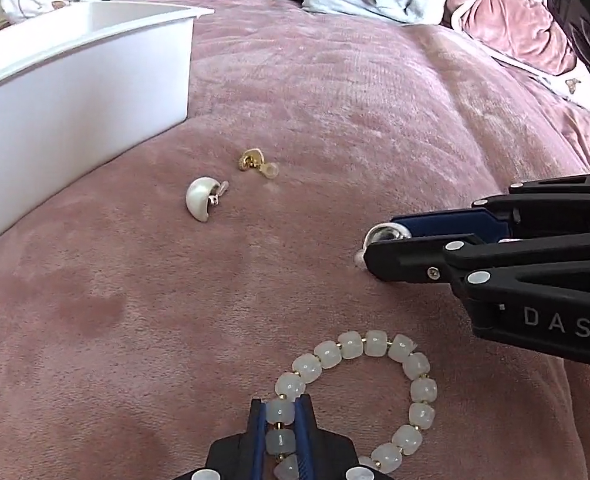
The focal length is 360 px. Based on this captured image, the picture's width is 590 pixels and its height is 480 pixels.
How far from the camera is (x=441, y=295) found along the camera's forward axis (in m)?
0.157

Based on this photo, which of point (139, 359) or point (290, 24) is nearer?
point (139, 359)

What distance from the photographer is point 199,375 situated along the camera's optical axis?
0.127 meters

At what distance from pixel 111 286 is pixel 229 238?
0.062 metres

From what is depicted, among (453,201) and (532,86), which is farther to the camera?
(532,86)

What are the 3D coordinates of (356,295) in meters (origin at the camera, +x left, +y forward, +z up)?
(-0.027, 0.156, -0.024)

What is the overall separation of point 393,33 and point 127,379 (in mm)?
618

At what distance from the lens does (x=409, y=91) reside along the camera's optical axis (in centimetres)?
32.9

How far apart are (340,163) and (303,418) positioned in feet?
0.540

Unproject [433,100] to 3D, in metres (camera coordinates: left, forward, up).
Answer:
(-0.140, 0.333, 0.148)

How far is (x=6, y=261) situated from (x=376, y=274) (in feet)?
0.621

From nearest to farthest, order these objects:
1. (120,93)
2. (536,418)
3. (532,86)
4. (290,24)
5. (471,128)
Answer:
(536,418) < (120,93) < (471,128) < (290,24) < (532,86)

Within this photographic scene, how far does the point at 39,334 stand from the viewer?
12.4 cm

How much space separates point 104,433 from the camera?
0.339 feet

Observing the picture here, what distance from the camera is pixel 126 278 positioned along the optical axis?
0.151 m

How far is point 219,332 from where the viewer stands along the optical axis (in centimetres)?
14.1

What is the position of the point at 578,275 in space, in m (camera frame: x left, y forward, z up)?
(-0.074, 0.073, -0.004)

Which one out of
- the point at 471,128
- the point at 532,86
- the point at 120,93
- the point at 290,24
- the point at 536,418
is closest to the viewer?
the point at 536,418

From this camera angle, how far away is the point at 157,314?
14.2cm

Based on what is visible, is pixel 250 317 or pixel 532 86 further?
pixel 532 86

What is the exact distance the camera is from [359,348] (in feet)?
0.450

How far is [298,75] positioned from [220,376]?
29.6cm

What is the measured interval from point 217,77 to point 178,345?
27.4cm
